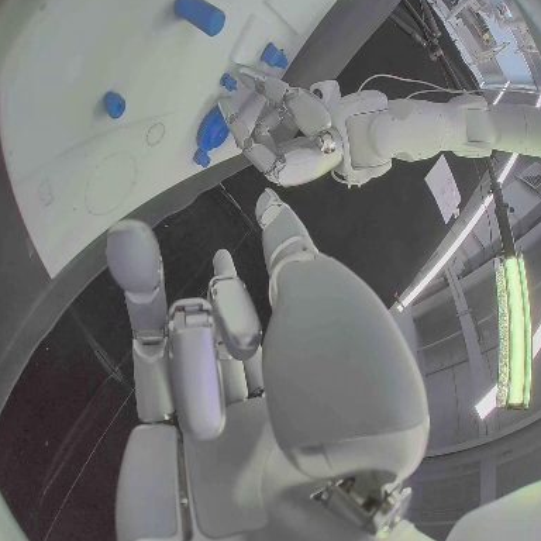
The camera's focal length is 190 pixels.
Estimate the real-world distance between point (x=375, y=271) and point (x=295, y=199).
Looks like 553 millimetres.

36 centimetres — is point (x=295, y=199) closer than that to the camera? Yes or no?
no

